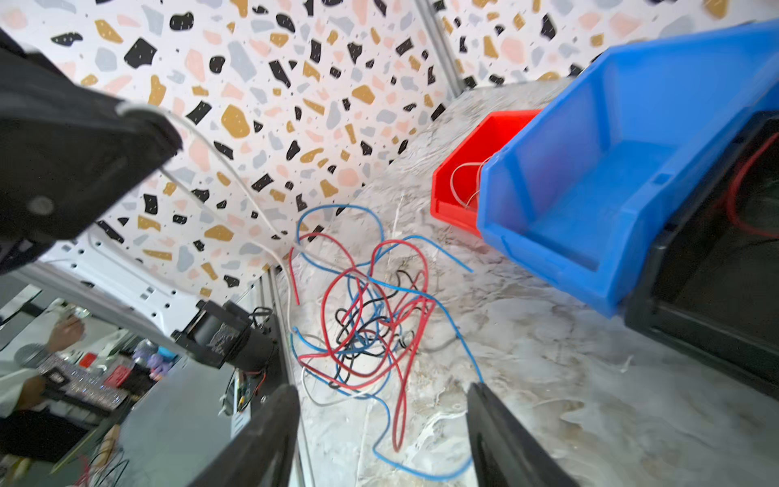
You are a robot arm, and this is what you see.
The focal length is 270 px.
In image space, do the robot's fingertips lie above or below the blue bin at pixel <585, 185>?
below

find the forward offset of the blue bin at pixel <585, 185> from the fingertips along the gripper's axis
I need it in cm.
28.3 cm

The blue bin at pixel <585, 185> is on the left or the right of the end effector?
right

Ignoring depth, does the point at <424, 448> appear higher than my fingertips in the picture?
no

